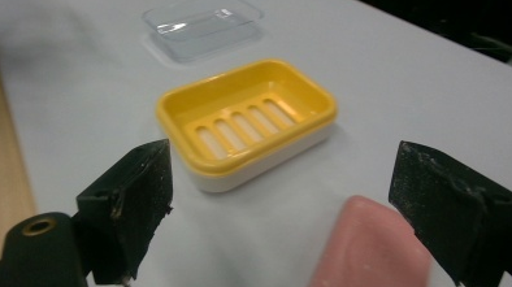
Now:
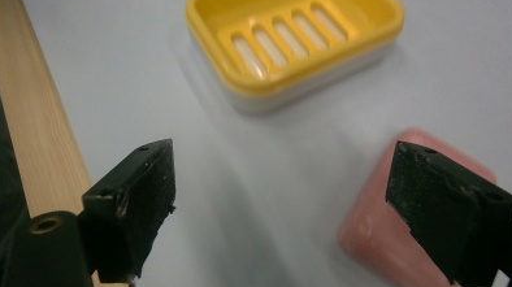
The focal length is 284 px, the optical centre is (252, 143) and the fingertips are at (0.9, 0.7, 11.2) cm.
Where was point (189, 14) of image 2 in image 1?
[157, 113]
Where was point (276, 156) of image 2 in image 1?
[240, 231]
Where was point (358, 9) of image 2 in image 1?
[301, 102]
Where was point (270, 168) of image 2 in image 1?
[236, 242]
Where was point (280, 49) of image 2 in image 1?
[239, 137]
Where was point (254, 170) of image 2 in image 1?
[220, 246]
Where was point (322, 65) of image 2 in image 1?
[277, 144]
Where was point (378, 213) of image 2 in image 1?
[334, 275]
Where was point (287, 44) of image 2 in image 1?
[245, 132]
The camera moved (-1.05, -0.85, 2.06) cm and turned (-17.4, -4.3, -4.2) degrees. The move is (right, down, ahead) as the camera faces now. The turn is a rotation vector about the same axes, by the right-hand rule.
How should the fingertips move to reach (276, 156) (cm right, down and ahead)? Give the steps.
Same point in image 1: (240, 231)
Lens distortion: small
With the camera's turn undone = (240, 231) rotated by (17.4, 4.3, 4.2) degrees = (258, 142)
Shift in x = 258 - 276 = -18 px
Pixels from centre = 258 - 252 = 6 px
Depth = (focal length * move right - pixels from centre * move ahead) / shift = (284 * (-1.05) - 6 * 2.06) / (-18) = (-298.2 - 12.36) / (-18) = -310.56 / (-18) = 17.3 cm
Right of the camera = (x - centre x) * depth / focal length = (276 - 252) * 17.3 / 284 = 1.5 cm
Down from the camera = (y - centre y) * depth / focal length = (156 - 143) * 17.3 / 284 = 0.8 cm
Offset = (right, down, depth) - fingertips = (1.5, 0.8, 17.3) - (0.9, 0.7, 11.2) = (0.6, 0.1, 6.1) cm
Would the fingertips close on that exact spot? no
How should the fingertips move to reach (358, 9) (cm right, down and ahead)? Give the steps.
Same point in image 1: (301, 102)
Lens distortion: small
With the camera's turn undone = (301, 102) rotated by (17.4, 4.3, 4.2) degrees = (336, 10)
Shift in x = 336 - 358 = -22 px
Pixels from centre = 336 - 252 = 84 px
Depth = (focal length * move right - pixels from centre * move ahead) / shift = (284 * (-1.05) - 84 * 2.06) / (-22) = (-298.2 - 173.04) / (-22) = -471.24 / (-22) = 21.4 cm
Right of the camera = (x - centre x) * depth / focal length = (358 - 252) * 21.4 / 284 = 8.0 cm
Down from the camera = (y - centre y) * depth / focal length = (9 - 143) * 21.4 / 284 = -10.1 cm
Offset = (right, down, depth) - fingertips = (8.0, -10.1, 21.4) - (0.9, 0.7, 11.2) = (7.1, -10.8, 10.2) cm
Would the fingertips close on that exact spot? no
